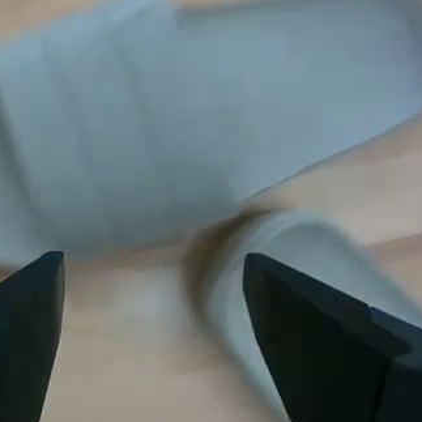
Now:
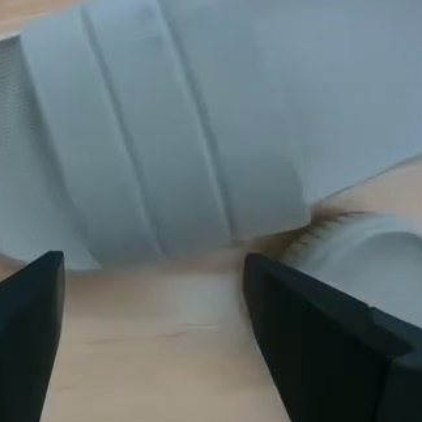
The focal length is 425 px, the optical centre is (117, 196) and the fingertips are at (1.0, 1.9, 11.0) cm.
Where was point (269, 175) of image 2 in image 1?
[203, 175]
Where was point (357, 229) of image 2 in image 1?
[277, 222]
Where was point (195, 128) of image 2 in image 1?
[144, 135]
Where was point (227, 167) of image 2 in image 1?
[171, 168]
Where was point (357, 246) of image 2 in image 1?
[277, 236]
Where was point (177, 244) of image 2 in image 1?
[130, 237]
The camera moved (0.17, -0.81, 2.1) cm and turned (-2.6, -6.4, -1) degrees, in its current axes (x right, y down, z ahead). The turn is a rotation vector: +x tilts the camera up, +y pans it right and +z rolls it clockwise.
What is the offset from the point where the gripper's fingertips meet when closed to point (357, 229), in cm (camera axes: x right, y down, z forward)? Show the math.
Same point in image 1: (277, 222)
Lens distortion: small
With the camera's turn undone = (277, 222) rotated by (2.6, 6.4, 1) degrees = (333, 207)
Shift in x = 333 − 357 = -24 px
Pixels from centre = 333 − 117 = 216 px
Depth = (focal length × move right − pixels from centre × move ahead) / shift = (425 × 0.17 − 216 × 2.1) / (-24) = (72.25 − 453.6) / (-24) = -381.35 / (-24) = 15.9 cm
Right of the camera = (x − centre x) × depth / focal length = (357 − 117) × 15.9 / 425 = 9.0 cm
Down from the camera = (y − centre y) × depth / focal length = (229 − 196) × 15.9 / 425 = 1.2 cm
Offset = (right, down, depth) − fingertips = (9.0, 1.2, 15.9) − (1.0, 1.9, 11.0) = (8.0, -0.7, 4.9) cm
Is that point where the fingertips would close? no
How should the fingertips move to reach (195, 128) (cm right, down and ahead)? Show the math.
Same point in image 1: (144, 135)
Lens distortion: small
With the camera's turn undone = (144, 135) rotated by (2.6, 6.4, 1) degrees = (194, 115)
Shift in y = 115 − 128 = -13 px
Pixels from centre = 115 − 196 = -81 px
Depth = (focal length × move down − pixels from centre × move ahead) / shift = (425 × (-0.81) − (-81) × 2.1) / (-13) = (-344.25 − (-170.1)) / (-13) = -174.15 / (-13) = 13.4 cm
Right of the camera = (x − centre x) × depth / focal length = (195 − 117) × 13.4 / 425 = 2.5 cm
Down from the camera = (y − centre y) × depth / focal length = (128 − 196) × 13.4 / 425 = -2.1 cm
Offset = (right, down, depth) − fingertips = (2.5, -2.1, 13.4) − (1.0, 1.9, 11.0) = (1.5, -4.0, 2.4) cm
Is that point where the fingertips would close? no
